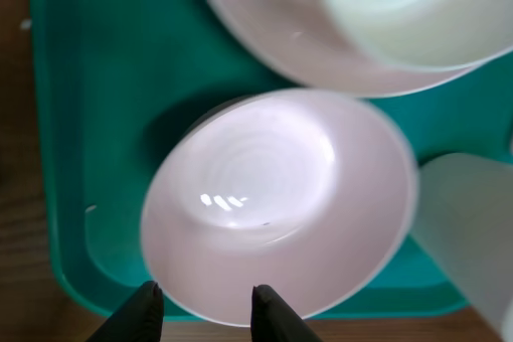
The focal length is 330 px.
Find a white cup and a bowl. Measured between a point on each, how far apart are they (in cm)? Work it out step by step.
White cup: at (472, 222), depth ≈ 14.9 cm
Bowl: at (280, 206), depth ≈ 18.8 cm
Offset across the image ≈ 8.0 cm
Depth offset = 18.8 − 14.9 = 3.9 cm
Total distance = √(offset across the image² + depth offset²) = √(8.0² + 3.9²) = 8.9 cm
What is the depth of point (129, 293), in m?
0.204
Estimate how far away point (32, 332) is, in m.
0.218
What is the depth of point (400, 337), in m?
0.277
